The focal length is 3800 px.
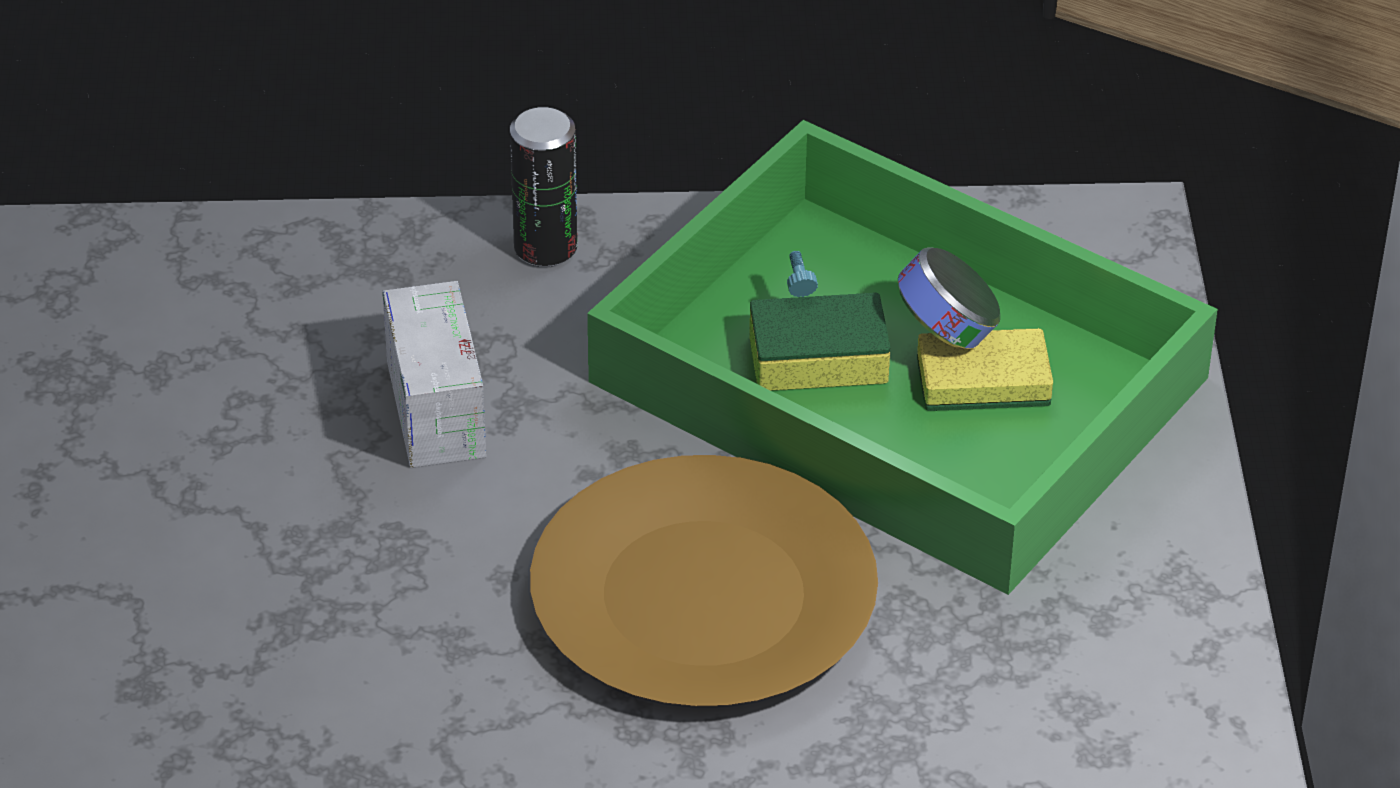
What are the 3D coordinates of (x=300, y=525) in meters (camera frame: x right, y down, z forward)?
(-0.309, 0.102, 2.939)

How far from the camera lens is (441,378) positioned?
2.946 metres

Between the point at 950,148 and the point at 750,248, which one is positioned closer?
the point at 750,248

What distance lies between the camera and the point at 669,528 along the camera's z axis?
2.934 m

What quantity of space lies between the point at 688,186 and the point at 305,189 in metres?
0.437

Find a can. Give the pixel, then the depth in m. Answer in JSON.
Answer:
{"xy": [949, 298], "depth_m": 2.993}

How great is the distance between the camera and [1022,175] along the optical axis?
14.326 feet

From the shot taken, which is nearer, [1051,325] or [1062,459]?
[1062,459]

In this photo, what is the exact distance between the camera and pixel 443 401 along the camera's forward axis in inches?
115.91

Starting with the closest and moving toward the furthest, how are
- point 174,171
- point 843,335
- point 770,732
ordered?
point 770,732, point 843,335, point 174,171

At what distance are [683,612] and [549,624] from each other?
10.5 cm

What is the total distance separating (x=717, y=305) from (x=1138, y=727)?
0.552m

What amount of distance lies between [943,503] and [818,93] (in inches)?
65.25

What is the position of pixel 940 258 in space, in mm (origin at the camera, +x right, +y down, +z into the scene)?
(192, -108, 3034)

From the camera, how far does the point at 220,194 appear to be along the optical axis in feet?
14.211

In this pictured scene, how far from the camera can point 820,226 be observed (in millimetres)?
3197

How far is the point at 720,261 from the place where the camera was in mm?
3138

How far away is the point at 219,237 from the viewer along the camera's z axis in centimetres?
318.5
